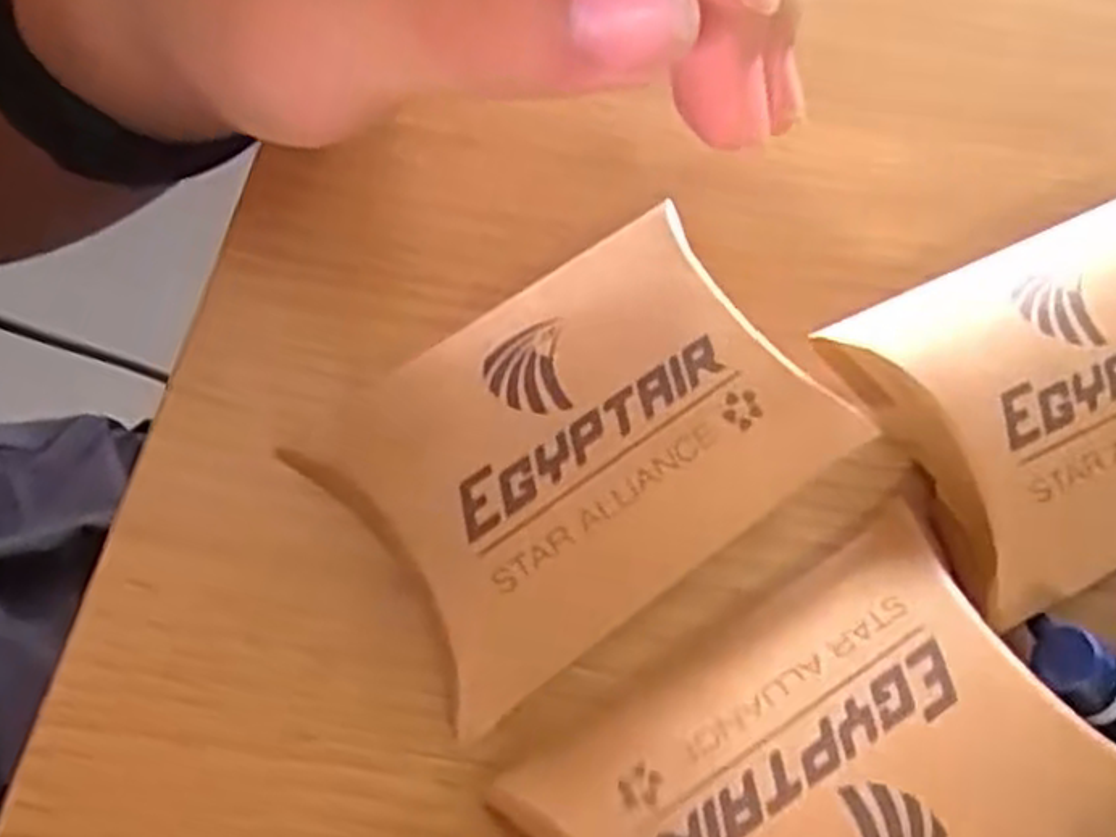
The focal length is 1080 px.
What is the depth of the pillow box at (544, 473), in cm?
17.6
